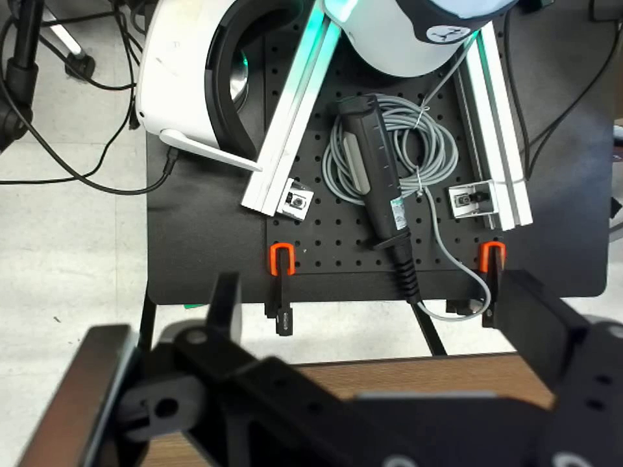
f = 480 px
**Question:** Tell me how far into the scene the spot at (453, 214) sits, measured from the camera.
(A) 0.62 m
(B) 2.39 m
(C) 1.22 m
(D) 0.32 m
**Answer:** A

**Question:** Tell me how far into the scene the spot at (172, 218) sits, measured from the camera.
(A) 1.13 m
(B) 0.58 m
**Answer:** B

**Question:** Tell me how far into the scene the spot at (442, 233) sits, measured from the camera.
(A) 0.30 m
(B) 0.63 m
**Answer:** B

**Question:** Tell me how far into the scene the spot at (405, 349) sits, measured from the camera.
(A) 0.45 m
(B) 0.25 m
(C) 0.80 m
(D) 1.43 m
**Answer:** D

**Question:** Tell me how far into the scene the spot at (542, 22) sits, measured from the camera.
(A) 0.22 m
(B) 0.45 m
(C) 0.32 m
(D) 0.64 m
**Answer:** D

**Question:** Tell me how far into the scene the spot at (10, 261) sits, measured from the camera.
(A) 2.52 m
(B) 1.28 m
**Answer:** B

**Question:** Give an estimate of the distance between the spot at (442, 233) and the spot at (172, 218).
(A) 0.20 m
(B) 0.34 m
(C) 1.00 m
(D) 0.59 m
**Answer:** B

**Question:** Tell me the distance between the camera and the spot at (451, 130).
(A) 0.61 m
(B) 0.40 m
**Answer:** A

